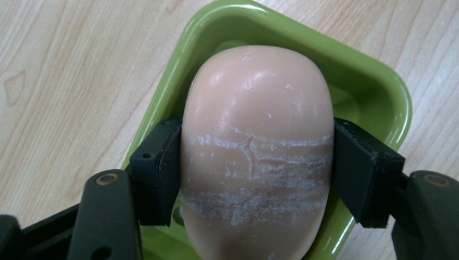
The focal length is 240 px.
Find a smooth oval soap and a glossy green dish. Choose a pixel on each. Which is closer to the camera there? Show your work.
Smooth oval soap: at (257, 144), depth ≈ 6.8 cm
Glossy green dish: at (232, 24), depth ≈ 9.8 cm
Compare the depths: 6.8 < 9.8
Answer: smooth oval soap
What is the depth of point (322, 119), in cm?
7.3
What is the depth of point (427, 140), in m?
0.12
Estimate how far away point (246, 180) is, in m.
0.07
